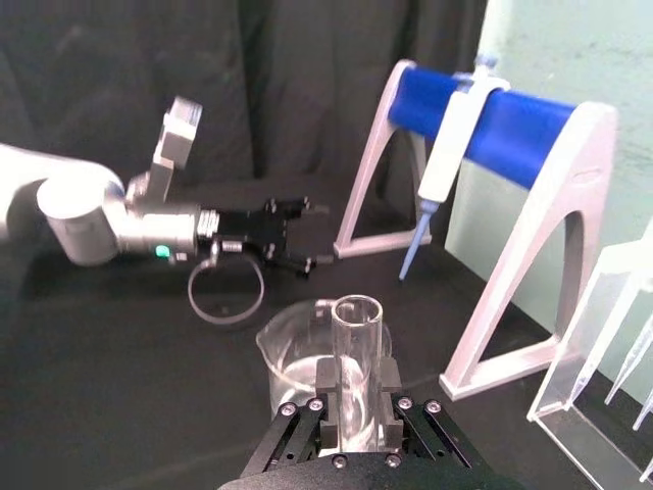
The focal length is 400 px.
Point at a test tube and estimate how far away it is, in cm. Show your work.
Pixel: (357, 315)
Opposite edges: (337, 373), (379, 373)
Span in the image = 379 - 337 = 42 px
Physical span: about 1.4 cm
Depth = focal length * physical span / span in the image = 400 * 1.4 / 42 = 13.3 cm
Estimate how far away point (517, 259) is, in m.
0.329
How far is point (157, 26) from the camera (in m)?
0.677
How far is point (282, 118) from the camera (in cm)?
84.4
